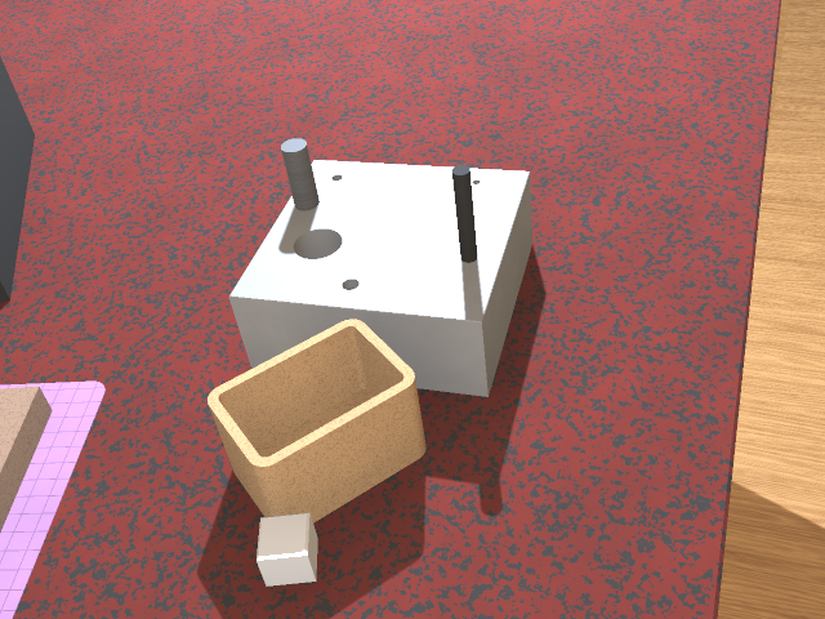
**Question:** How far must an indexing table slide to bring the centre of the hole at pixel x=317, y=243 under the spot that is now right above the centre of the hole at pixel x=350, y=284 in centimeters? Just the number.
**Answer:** 5

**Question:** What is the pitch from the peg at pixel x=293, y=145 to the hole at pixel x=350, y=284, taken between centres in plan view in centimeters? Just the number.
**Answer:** 9

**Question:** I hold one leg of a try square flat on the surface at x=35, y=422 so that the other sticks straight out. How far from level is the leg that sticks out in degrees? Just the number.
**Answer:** 0

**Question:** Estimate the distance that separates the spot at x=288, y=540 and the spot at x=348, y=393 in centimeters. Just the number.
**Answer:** 11

